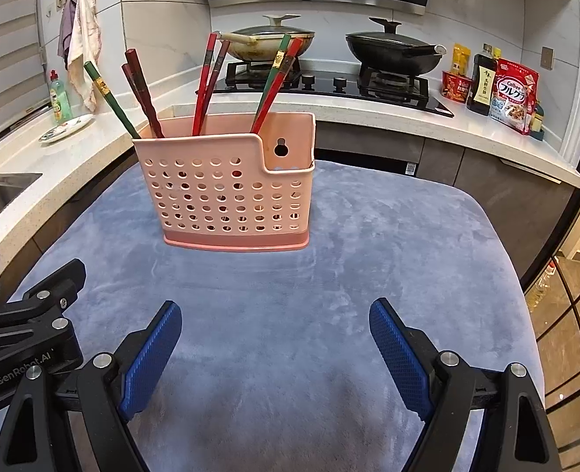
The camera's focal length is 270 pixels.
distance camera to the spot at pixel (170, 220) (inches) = 12
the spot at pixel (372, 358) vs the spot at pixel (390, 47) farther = spot at pixel (390, 47)
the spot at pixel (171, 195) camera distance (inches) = 11
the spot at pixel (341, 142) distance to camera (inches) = 25
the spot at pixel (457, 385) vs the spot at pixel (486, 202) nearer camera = spot at pixel (457, 385)
